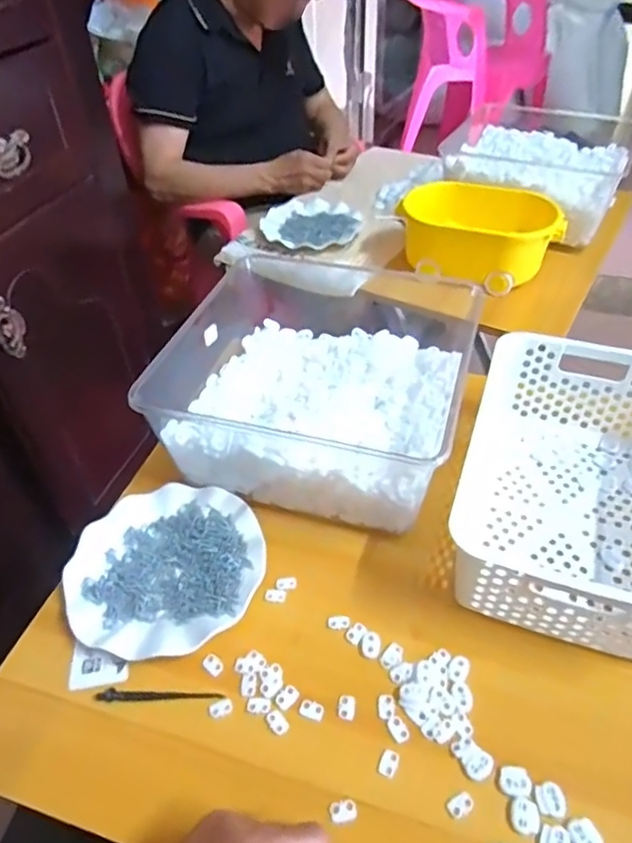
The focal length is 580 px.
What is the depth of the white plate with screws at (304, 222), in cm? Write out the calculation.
Opposite edges: (259, 222), (362, 224)
Actual span parallel to the image plane ≈ 19.1 cm
Apparent span = √((362 − 259)² + (224 − 222)²) = 103 px
Distance = focal length × actual span / apparent span = 580 × 19.1 / 103 = 107.6 cm
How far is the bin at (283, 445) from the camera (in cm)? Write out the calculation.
Opposite edges: (129, 389), (449, 457)
Actual span parallel to the image plane ≈ 36.8 cm
Apparent span = √((449 − 129)² + (457 − 389)²) = 327 px
Distance = focal length × actual span / apparent span = 580 × 36.8 / 327 = 65.3 cm
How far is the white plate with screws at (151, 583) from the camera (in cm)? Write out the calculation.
Opposite edges: (62, 571), (265, 571)
Actual span parallel to the image plane ≈ 19.7 cm
Apparent span = 265 − 62 = 203 px
Distance = focal length × actual span / apparent span = 580 × 19.7 / 203 = 56.3 cm
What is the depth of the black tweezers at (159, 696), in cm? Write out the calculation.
Opposite edges: (94, 696), (222, 694)
Actual span parallel to the image plane ≈ 10.7 cm
Apparent span = √((222 − 94)² + (696 − 694)²) = 128 px
Distance = focal length × actual span / apparent span = 580 × 10.7 / 128 = 48.5 cm
